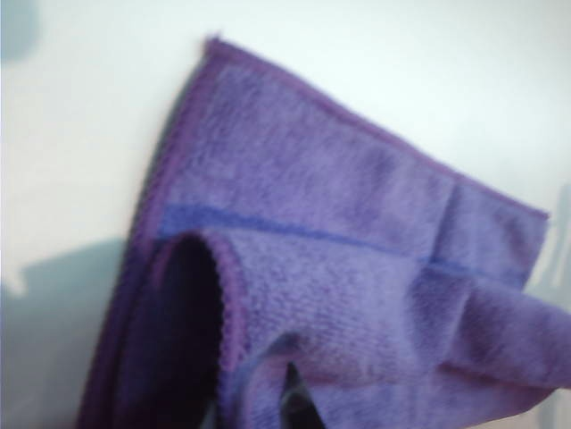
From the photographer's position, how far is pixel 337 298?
0.127 metres

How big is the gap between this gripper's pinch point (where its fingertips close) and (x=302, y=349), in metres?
0.031

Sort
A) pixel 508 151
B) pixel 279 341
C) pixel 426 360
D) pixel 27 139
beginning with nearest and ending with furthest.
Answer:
pixel 27 139
pixel 279 341
pixel 426 360
pixel 508 151

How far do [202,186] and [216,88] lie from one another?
28mm

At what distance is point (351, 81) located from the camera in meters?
0.151

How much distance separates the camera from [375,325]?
14.1 centimetres

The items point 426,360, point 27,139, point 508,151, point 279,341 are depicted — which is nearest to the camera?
point 27,139

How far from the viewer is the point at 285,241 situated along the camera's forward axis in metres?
0.126

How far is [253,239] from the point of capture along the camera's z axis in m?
0.116

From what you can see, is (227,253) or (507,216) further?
(507,216)

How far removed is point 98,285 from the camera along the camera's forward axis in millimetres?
104

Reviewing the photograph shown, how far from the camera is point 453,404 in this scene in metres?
0.229

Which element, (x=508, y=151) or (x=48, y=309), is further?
(x=508, y=151)

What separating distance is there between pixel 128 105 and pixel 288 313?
6.7cm

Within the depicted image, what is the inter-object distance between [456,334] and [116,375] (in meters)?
0.163

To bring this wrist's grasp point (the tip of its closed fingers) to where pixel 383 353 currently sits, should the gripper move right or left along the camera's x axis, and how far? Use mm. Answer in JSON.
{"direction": "right", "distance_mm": 42}

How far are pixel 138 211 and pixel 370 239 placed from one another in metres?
0.100

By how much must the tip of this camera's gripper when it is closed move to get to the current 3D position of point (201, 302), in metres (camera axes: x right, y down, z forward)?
(-0.018, -0.012, 0.024)

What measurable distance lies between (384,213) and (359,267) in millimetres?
41

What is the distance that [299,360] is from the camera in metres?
0.128

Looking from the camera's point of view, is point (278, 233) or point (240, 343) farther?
point (278, 233)

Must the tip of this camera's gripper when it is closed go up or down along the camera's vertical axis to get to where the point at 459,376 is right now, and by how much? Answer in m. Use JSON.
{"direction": "down", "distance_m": 0.052}

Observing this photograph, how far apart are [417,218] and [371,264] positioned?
54mm

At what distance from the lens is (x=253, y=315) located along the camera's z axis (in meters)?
0.100

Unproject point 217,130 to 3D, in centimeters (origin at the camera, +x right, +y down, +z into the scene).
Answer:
(-2.2, -2.4, 11.5)

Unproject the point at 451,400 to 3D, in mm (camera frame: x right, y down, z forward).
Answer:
(88, 103, 227)

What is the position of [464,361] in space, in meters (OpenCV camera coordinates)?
(0.090, 0.077, 0.215)
